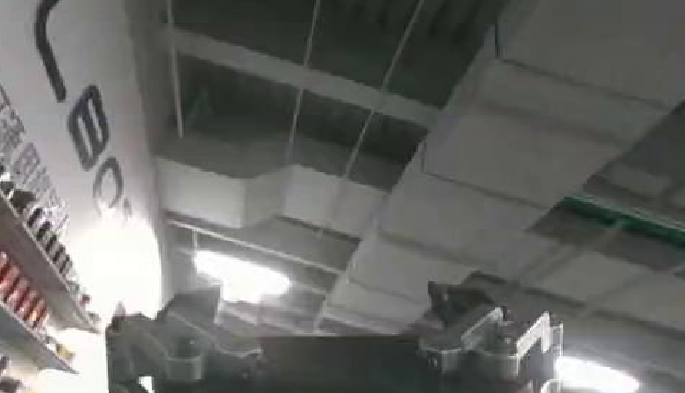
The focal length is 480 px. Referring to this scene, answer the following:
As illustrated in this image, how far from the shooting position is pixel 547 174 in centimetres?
293.3

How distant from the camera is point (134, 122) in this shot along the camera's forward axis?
4.055 metres

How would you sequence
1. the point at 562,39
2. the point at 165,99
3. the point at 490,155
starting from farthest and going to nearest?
1. the point at 165,99
2. the point at 490,155
3. the point at 562,39

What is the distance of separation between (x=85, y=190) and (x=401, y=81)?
2547mm

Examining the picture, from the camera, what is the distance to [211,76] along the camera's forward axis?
4796 mm

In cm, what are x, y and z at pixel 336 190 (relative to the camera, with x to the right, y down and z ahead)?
(-7.2, -7.3, 519.2)

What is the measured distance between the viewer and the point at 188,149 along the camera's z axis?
4915 mm

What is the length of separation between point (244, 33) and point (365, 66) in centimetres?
99.2

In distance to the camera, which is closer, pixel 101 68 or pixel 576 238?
pixel 101 68

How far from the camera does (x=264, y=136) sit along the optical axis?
5.136 meters

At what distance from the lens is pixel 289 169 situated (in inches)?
200.38

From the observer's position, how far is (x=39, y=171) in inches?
109.03

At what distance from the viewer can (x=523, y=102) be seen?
98.21 inches

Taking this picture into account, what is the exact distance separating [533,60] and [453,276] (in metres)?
2.708

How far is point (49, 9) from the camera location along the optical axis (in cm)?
234.9

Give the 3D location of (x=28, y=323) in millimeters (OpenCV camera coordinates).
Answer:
(-1751, 708, 2523)

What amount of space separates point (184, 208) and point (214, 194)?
29.01 inches

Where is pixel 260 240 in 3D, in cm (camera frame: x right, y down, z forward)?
(-109.5, 57.7, 628.1)

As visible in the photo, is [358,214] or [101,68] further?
[358,214]

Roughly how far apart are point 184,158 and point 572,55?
12.432ft

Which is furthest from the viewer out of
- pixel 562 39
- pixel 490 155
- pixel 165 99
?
pixel 165 99

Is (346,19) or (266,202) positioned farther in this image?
(266,202)

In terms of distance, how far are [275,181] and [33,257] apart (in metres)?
2.854
